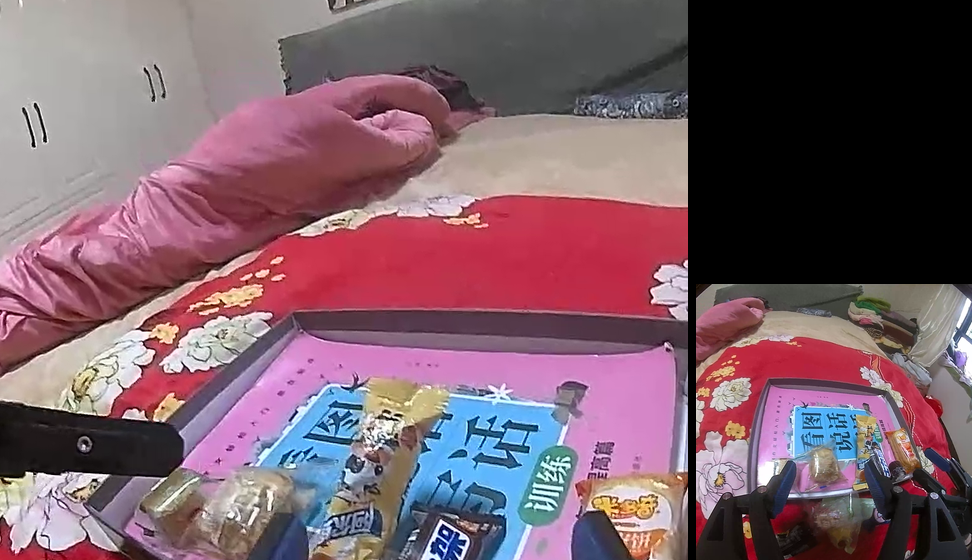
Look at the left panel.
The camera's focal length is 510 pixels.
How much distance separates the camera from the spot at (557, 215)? 0.544 m
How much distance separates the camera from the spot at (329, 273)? 0.544 m
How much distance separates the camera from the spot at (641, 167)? 0.742 m
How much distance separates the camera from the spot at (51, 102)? 2.160 m
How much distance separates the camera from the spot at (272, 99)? 0.932 m
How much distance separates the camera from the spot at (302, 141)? 0.858 m
